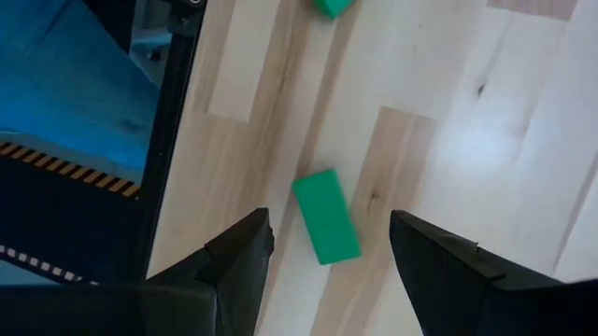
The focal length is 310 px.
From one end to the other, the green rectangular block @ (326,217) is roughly 6.0 cm.
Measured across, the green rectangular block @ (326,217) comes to 3.0 cm.
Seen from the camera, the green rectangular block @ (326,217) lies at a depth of 20.0 cm.
